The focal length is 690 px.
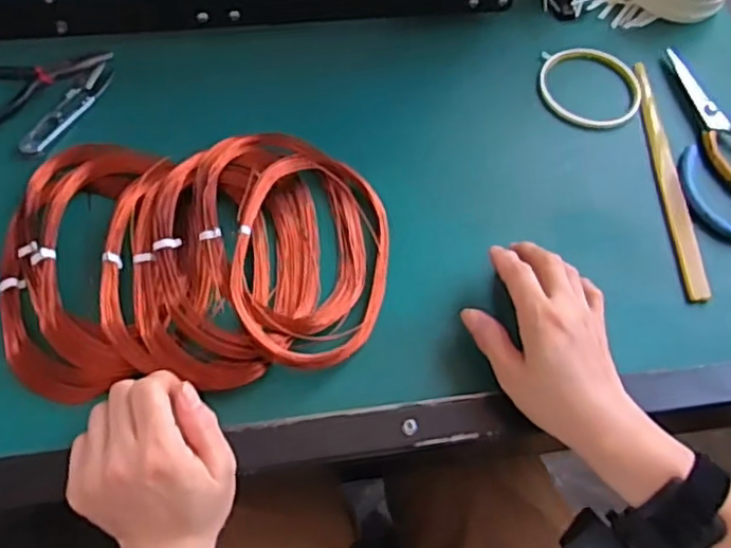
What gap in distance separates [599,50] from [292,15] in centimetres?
27.9

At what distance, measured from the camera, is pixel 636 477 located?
1.290ft

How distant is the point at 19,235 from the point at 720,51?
0.628 metres

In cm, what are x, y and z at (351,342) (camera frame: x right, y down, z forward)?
(-0.9, 4.5, 45.3)

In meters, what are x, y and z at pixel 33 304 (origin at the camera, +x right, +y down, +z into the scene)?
(-0.218, 0.020, 0.453)

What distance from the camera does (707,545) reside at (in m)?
0.372

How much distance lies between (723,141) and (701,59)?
0.367 ft

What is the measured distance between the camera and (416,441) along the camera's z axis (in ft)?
1.419

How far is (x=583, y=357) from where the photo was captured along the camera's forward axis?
1.360ft

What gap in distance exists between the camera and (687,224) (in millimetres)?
527

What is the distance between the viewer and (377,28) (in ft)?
2.037

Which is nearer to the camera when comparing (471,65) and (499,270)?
(499,270)

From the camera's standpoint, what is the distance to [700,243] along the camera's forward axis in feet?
1.706

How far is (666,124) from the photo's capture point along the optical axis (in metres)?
0.582

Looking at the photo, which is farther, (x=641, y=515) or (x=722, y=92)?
(x=722, y=92)

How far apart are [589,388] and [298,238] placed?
221 mm

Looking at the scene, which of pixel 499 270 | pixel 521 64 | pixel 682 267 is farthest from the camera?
pixel 521 64

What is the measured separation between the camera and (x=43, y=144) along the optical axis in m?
0.522

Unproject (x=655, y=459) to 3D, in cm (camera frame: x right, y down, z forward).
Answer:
(16.3, 10.5, 39.0)

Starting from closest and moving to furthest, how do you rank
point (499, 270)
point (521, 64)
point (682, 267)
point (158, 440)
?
point (158, 440)
point (499, 270)
point (682, 267)
point (521, 64)

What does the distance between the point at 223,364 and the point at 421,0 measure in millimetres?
371

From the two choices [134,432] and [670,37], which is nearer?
[134,432]

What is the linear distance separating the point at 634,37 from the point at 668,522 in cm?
44.7
